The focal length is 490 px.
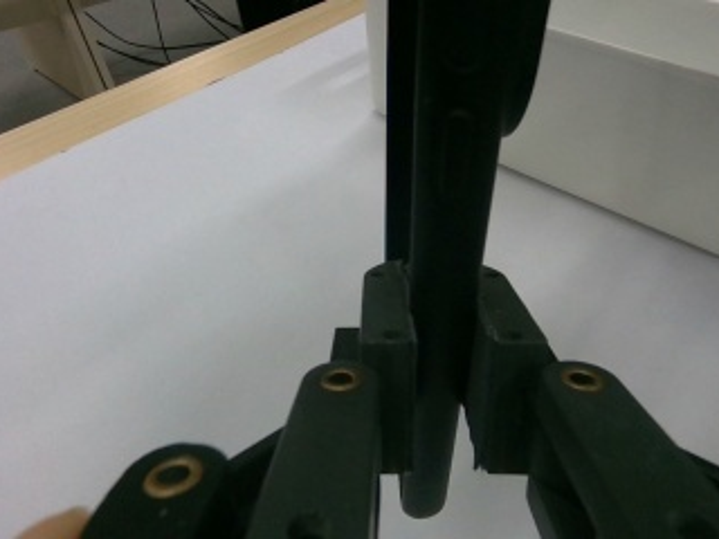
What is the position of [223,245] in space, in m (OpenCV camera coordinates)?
(-0.076, -0.013, 0.279)

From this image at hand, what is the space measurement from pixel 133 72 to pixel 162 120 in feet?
5.329

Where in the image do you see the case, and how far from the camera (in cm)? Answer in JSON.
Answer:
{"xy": [443, 245], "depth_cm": 7.6}

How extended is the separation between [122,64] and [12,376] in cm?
190.2

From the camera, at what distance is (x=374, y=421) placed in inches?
2.48

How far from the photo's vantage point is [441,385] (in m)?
0.088

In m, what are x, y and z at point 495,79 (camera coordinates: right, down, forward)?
(0.017, -0.024, 0.060)

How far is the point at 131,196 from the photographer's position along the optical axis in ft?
1.014

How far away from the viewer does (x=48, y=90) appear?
5.585 feet

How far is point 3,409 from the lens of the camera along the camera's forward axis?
21.3 cm

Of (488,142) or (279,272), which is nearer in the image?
(488,142)

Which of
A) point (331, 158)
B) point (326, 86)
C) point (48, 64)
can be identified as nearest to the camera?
point (331, 158)

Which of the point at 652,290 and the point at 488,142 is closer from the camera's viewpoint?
the point at 488,142

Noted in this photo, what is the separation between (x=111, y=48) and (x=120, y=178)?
1.857 meters

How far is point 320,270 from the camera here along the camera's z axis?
0.868 ft

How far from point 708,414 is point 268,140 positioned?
0.998ft

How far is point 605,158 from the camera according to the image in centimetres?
26.3

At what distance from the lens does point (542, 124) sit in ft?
0.903
